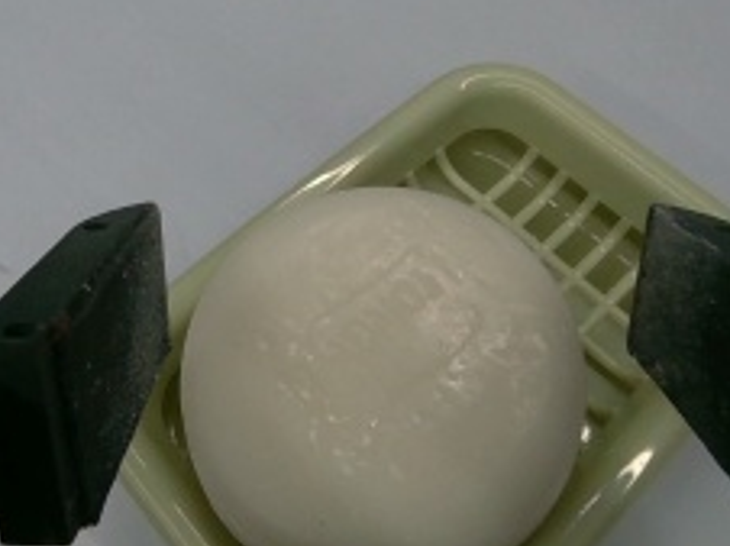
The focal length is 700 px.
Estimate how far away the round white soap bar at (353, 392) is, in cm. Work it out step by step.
Physical size ≈ 6.3 cm
Edges: (182, 392), (583, 392)
Size in pixels = 583 - 182 = 401 px
Depth = focal length * physical size / size in pixels = 700 * 6.3 / 401 = 11.0 cm
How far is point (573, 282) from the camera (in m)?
0.153
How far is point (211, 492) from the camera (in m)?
0.109
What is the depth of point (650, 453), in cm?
12.0
